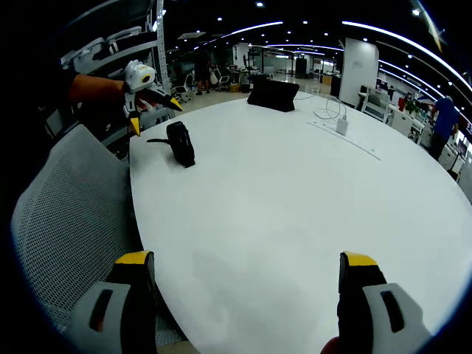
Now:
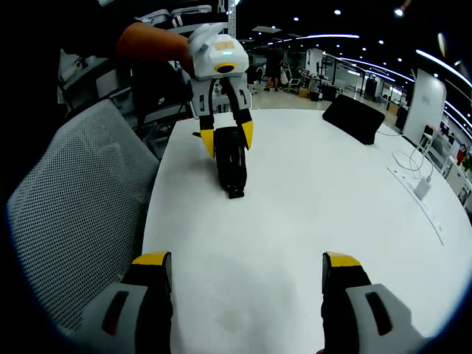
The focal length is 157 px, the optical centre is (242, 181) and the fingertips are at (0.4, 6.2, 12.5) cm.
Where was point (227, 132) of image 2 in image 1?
[174, 125]
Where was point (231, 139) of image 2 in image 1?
[178, 128]
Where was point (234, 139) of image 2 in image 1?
[180, 128]
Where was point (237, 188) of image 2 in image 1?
[189, 161]
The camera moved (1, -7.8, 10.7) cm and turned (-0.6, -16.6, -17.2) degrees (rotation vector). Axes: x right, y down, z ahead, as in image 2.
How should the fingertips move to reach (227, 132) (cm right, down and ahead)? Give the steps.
In image 1: (174, 125)
Lens distortion: too large to triangulate
Depth by eye ~ 22.7 cm
Right of the camera ~ -2.2 cm
Down from the camera ~ -7.4 cm
Offset = (right, down, depth) - fingertips = (-2.2, -7.4, 22.7) - (0.4, 6.2, 12.5) = (-2.6, -13.6, 10.2) cm
Is that point where the fingertips would close? no
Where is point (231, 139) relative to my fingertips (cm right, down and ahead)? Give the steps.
In image 1: (178, 128)
Lens distortion: too large to triangulate
Depth by eye ~ 22.2 cm
Right of the camera = (x - centre x) * depth / focal length = (231 - 242) * 22.2 / 157 = -1.6 cm
Down from the camera = (y - centre y) * depth / focal length = (139 - 181) * 22.2 / 157 = -5.9 cm
Offset = (right, down, depth) - fingertips = (-1.6, -5.9, 22.2) - (0.4, 6.2, 12.5) = (-2.0, -12.1, 9.7) cm
Is that point where the fingertips would close? no
